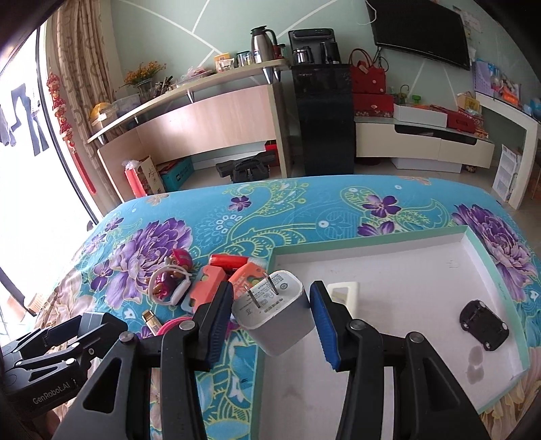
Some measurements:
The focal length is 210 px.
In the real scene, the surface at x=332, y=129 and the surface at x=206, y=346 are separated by one thousand two hundred forty-seven millimetres, point to point.
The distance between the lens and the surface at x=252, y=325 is ninety-six millimetres.
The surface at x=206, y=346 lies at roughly sixty-six millimetres from the camera.
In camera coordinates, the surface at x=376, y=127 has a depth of one thousand eight millimetres.
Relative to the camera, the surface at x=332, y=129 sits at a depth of one thousand sixty-one millimetres.
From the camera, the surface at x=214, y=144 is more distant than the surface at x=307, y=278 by one thousand one hundred sixty-four millimetres.
